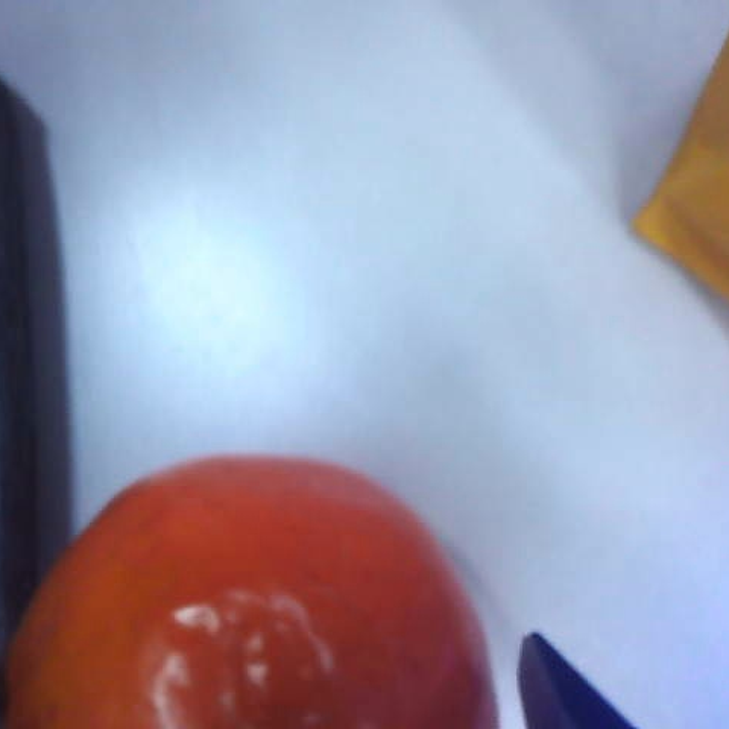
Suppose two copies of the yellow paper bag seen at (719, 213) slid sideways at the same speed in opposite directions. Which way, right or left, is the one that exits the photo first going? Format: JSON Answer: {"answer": "right"}
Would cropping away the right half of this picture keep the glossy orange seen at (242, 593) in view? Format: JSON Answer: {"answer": "yes"}
